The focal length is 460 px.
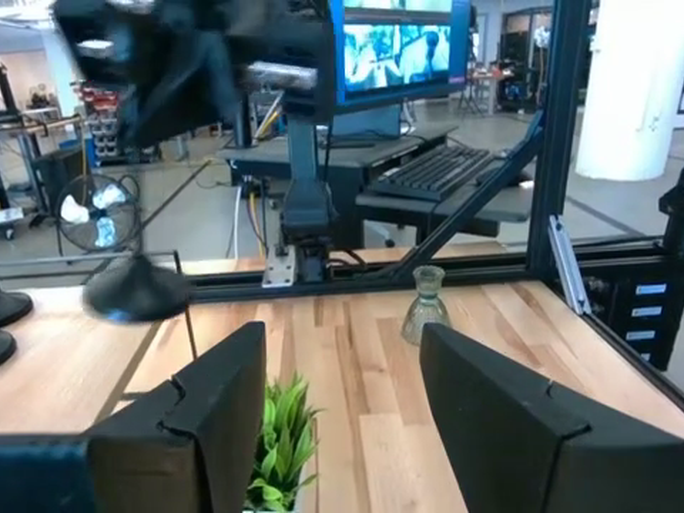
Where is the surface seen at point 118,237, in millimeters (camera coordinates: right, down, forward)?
(-1590, -137, 3159)

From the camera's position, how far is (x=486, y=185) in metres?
0.69

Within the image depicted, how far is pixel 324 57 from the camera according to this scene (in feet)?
0.95

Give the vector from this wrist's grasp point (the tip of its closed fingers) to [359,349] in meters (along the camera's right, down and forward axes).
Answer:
(0.020, 0.097, 0.474)

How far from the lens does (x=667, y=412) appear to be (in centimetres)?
46.9

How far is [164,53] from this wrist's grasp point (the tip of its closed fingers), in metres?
0.23

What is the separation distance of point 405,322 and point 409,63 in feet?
2.55

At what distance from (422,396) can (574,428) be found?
459 millimetres

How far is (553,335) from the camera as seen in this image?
598 mm

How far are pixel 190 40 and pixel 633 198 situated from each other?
3871 millimetres

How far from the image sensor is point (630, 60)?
11.628 ft

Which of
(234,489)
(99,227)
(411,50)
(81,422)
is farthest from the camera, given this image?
(99,227)

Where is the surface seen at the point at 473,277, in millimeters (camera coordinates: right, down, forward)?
(202, 32, 732)

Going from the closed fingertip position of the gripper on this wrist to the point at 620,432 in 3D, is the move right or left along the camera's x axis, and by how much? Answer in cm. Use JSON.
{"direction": "right", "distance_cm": 3.5}

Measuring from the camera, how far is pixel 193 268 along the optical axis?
2.740 feet

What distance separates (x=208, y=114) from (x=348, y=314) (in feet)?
1.39

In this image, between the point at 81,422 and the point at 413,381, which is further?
the point at 413,381

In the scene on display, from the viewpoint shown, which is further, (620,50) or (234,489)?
(620,50)

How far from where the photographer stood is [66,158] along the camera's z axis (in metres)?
3.58

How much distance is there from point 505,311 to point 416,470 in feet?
1.03

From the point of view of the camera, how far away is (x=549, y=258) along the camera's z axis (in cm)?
71.9

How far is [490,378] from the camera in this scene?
77 mm

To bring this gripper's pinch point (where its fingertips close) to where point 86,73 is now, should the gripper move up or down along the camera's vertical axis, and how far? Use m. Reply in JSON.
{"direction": "up", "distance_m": 0.148}

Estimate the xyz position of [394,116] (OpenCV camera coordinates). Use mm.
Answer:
(138, -380, 1270)

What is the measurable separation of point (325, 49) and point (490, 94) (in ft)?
16.12

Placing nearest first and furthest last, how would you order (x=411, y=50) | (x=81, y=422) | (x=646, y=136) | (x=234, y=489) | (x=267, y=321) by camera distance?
(x=234, y=489)
(x=81, y=422)
(x=267, y=321)
(x=411, y=50)
(x=646, y=136)

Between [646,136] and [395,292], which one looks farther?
[646,136]
